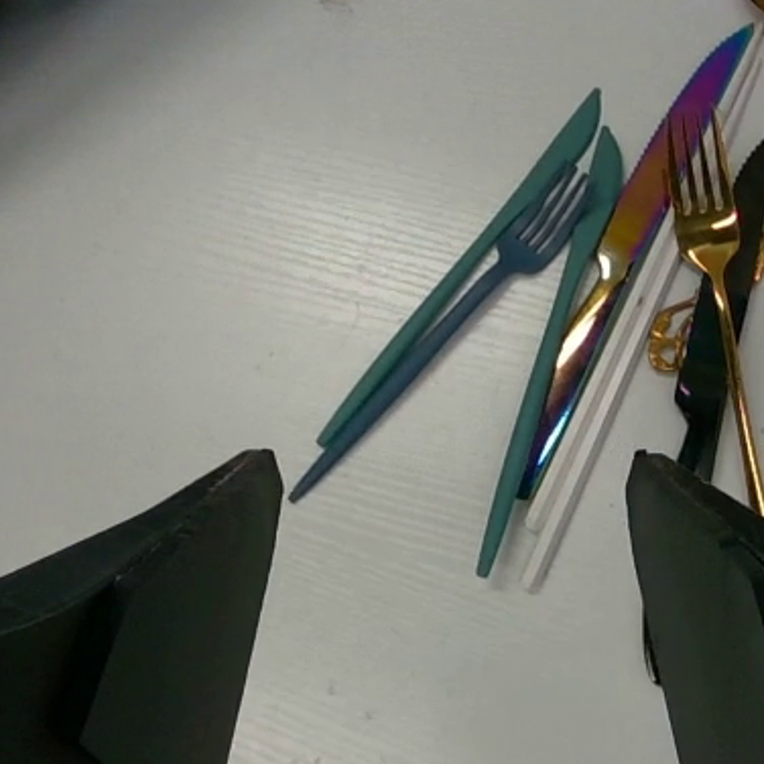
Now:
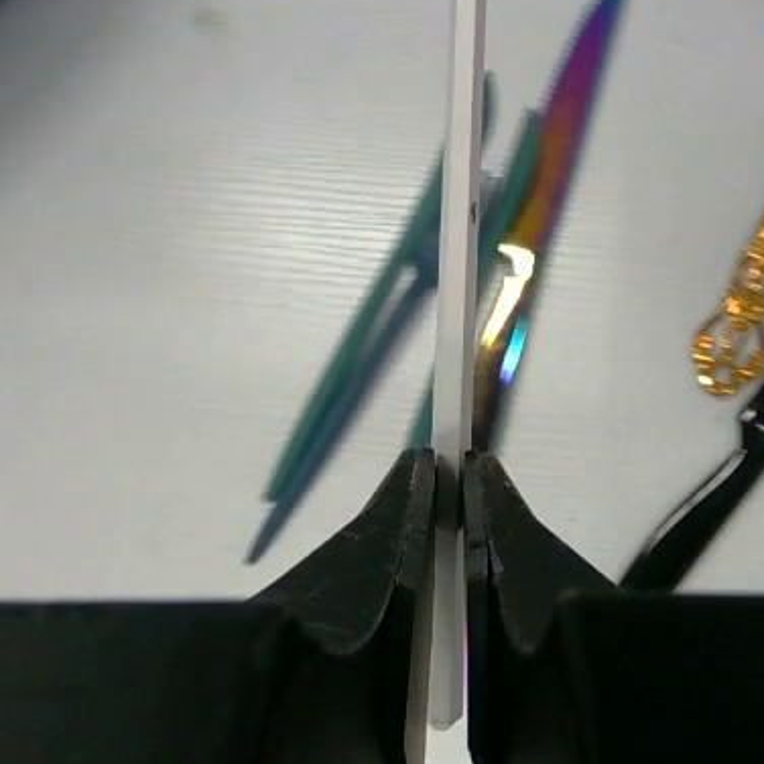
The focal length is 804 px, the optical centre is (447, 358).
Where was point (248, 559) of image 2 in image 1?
[291, 500]
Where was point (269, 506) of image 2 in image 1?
[318, 452]
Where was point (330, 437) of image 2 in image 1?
[391, 396]
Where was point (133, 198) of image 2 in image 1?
[236, 147]
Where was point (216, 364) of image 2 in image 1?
[290, 312]
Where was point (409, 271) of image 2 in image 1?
[493, 253]
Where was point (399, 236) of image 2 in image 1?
[489, 219]
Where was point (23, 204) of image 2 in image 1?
[128, 137]
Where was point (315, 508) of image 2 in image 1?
[365, 460]
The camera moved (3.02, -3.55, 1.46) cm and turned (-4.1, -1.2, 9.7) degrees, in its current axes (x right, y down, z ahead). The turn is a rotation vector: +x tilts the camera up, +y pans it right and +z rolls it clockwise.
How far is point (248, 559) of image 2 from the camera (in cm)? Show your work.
In image 1: (291, 500)
Lens distortion: small
Without the rotation = (291, 500) rotated by (4.1, 1.2, -9.7) degrees = (331, 464)
Parallax in y = 464 - 559 = -95 px
Pixels from centre = 464 - 358 = 106 px
Depth = (focal length * move down - pixels from centre * move ahead) / parallax = (804 * (-3.55) - 106 * 1.46) / (-95) = (-2854.2 - 154.76) / (-95) = -3008.96 / (-95) = 31.7 cm
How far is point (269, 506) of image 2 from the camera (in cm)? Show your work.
In image 1: (318, 452)
Lens distortion: small
Without the rotation = (318, 452) rotated by (4.1, 1.2, -9.7) degrees = (349, 413)
Parallax in y = 413 - 506 = -93 px
Pixels from centre = 413 - 358 = 55 px
Depth = (focal length * move down - pixels from centre * move ahead) / parallax = (804 * (-3.55) - 55 * 1.46) / (-93) = (-2854.2 - 80.3) / (-93) = -2934.5 / (-93) = 31.6 cm
